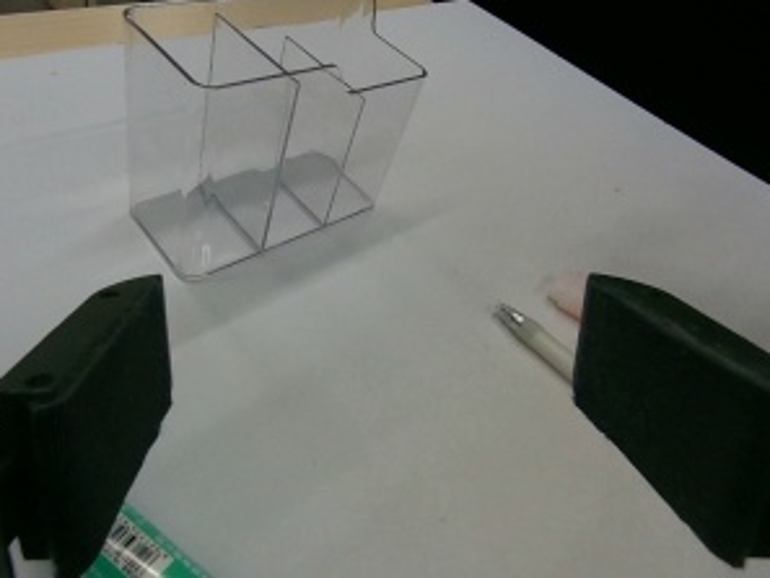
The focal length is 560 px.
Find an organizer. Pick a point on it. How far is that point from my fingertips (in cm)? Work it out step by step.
Where the fingertips would meet: pixel (377, 304), depth ≈ 11.4 cm
Organizer: pixel (273, 133), depth ≈ 22.2 cm
Forward = object depth − fingertip depth = 22.2 − 11.4 = 10.8 cm
Right of the fingertips ≈ -3.2 cm
Down from the fingertips ≈ -6.0 cm
Total distance = √(forward² + right² + down²) = √(10.8² + (-3.2)² + (-6.0)²) = 12.8 cm
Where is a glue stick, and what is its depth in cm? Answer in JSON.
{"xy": [149, 553], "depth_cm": 15.7}
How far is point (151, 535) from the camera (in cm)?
16.2
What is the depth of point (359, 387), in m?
0.240
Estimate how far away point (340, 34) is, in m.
0.288
